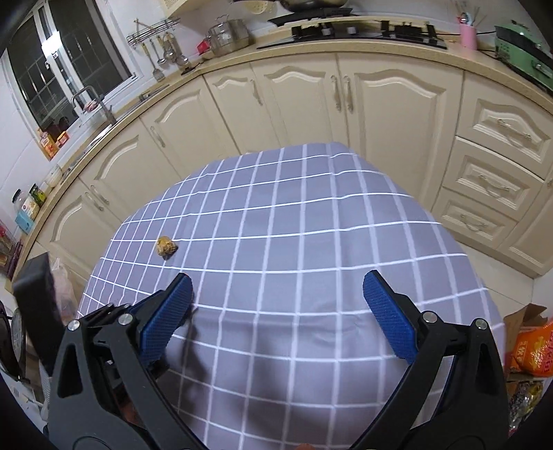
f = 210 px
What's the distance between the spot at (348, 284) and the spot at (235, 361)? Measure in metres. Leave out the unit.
0.114
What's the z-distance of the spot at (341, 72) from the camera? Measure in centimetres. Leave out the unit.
57.1
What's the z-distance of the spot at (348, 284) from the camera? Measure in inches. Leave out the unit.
6.3
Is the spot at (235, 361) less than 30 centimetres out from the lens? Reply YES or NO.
YES.
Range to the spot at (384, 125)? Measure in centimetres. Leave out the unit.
63.1
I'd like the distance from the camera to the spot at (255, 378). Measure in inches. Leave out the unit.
5.1
